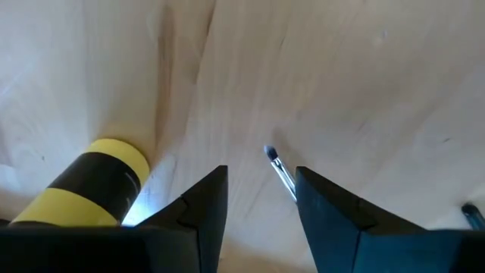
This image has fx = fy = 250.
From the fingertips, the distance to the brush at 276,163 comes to 1.5 cm.
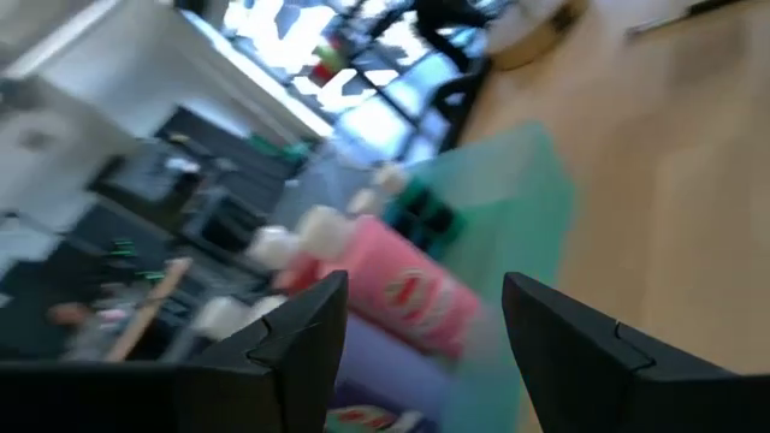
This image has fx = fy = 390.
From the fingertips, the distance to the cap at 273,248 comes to 18.8 cm.
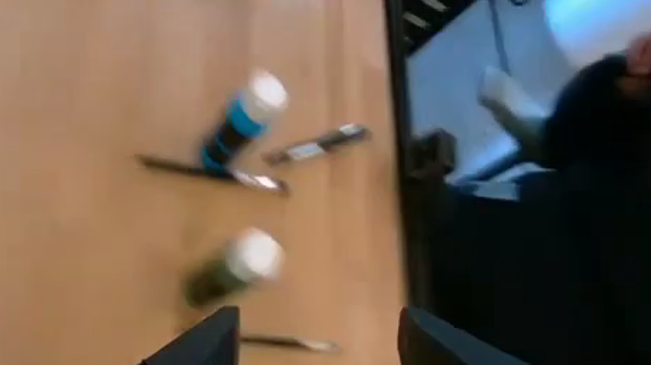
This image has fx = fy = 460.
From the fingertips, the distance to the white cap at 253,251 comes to 17.0 cm.
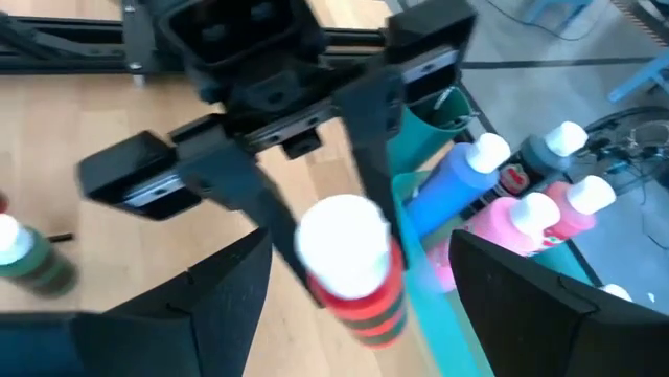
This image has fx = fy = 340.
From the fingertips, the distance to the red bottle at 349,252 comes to 1.4 cm.
